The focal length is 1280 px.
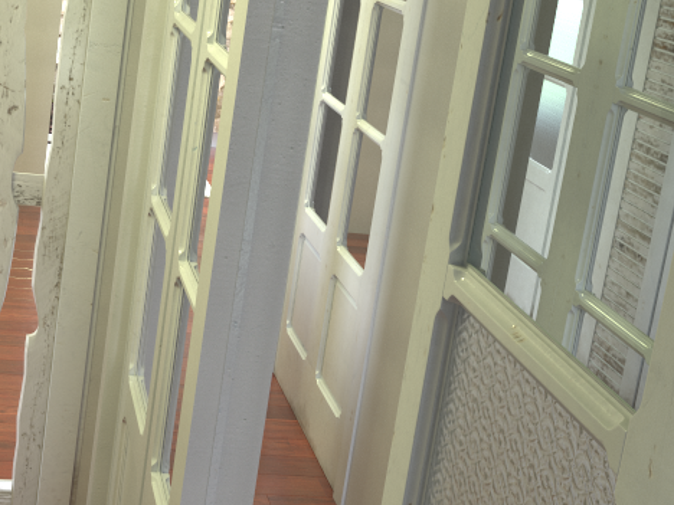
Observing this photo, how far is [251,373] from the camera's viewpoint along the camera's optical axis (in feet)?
6.65

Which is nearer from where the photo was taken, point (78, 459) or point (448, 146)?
point (448, 146)

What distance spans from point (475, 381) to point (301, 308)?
3787 mm

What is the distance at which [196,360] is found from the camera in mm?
2026

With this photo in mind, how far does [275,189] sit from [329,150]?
10.4ft

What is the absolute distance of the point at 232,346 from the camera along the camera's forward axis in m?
2.00

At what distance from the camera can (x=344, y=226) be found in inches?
178

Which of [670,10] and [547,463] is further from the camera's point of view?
[547,463]

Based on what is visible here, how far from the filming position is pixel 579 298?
101 cm

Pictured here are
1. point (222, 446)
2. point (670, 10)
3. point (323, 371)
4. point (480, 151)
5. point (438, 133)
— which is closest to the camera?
point (670, 10)

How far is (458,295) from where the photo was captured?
3.96 feet

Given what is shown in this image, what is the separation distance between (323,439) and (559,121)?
3.54m

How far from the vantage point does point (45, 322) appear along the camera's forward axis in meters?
3.66

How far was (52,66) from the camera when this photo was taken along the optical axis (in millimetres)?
6891

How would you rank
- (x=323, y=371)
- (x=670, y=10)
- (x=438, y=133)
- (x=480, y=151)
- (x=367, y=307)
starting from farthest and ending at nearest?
(x=323, y=371) > (x=367, y=307) > (x=438, y=133) > (x=480, y=151) > (x=670, y=10)

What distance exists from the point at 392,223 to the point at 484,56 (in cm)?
277

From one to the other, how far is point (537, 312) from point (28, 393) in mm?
2863

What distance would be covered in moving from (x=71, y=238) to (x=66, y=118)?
338 mm

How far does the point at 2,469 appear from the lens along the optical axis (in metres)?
4.10

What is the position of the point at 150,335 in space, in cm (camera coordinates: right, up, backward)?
(-48, -21, -325)

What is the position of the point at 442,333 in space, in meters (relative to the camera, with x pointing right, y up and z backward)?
(0.10, -0.08, -1.26)

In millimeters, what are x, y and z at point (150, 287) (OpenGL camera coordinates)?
(-448, -84, -3058)

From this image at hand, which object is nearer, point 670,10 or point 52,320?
point 670,10
